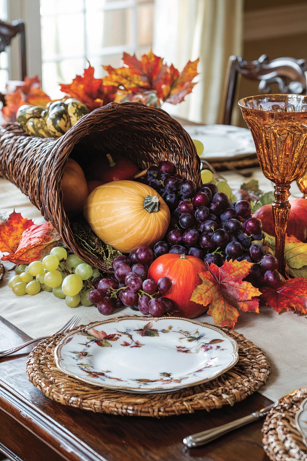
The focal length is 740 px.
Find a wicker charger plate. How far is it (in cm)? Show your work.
Position in the image: (149, 403)
Edges: (30, 380), (265, 380)
Span in the image = 265 − 30 = 235 px
True span ≈ 31.6 cm
Depth = focal length × true span ÷ span in the image = 740 × 31.6 ÷ 235 = 99.5 cm
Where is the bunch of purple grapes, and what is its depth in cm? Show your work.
Position in the image: (208, 223)
Edges: (145, 176), (279, 277)
Span in the image = √((279 − 145)² + (277 − 176)²) = 168 px
True span ≈ 28.6 cm
Depth = focal length × true span ÷ span in the image = 740 × 28.6 ÷ 168 = 126.0 cm
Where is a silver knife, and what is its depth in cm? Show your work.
Position in the image: (224, 427)
Edges: (185, 444), (293, 392)
Span in the image = √((293 − 185)² + (444 − 392)²) = 120 px
True span ≈ 15.0 cm
Depth = focal length × true span ÷ span in the image = 740 × 15.0 ÷ 120 = 92.5 cm
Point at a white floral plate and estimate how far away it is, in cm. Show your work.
Position in the image: (147, 353)
Edges: (56, 355), (236, 352)
Span in the image = √((236 − 56)² + (355 − 352)²) = 180 px
True span ≈ 25.9 cm
Depth = focal length × true span ÷ span in the image = 740 × 25.9 ÷ 180 = 106.5 cm
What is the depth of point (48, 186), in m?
1.208
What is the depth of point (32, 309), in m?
1.239
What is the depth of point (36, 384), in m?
0.999
